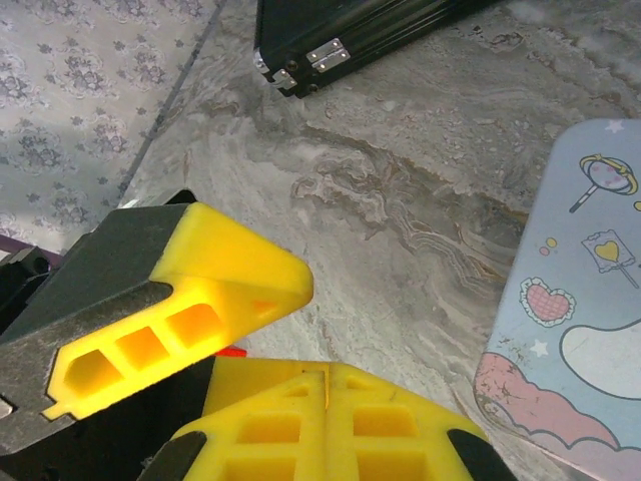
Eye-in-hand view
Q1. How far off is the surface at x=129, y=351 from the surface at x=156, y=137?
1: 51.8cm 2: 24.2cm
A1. 1

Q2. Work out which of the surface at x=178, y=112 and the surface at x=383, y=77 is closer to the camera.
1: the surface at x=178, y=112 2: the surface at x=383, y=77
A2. 2

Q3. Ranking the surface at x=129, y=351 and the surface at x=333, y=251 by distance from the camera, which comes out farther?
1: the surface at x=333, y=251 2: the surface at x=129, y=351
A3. 1

